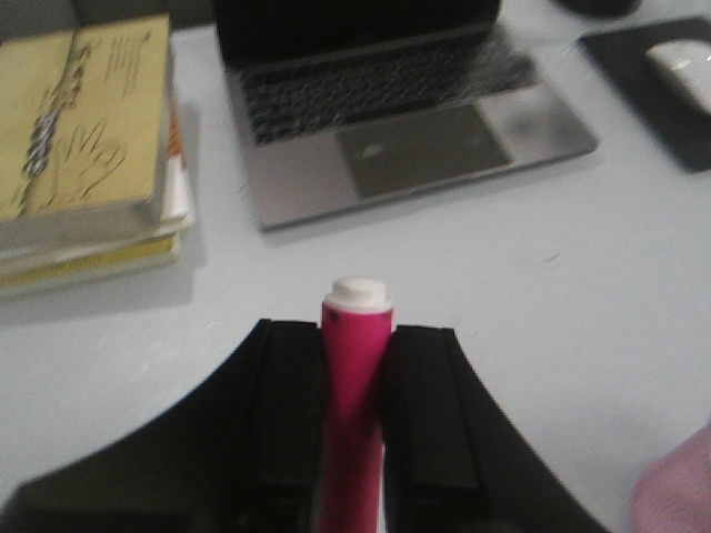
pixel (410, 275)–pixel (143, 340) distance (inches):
7.4
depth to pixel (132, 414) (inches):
13.1
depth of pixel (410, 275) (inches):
15.6
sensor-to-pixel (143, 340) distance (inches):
14.3
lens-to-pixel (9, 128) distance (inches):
14.9
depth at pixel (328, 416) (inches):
4.5
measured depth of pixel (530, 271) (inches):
15.7
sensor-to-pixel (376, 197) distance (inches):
16.9
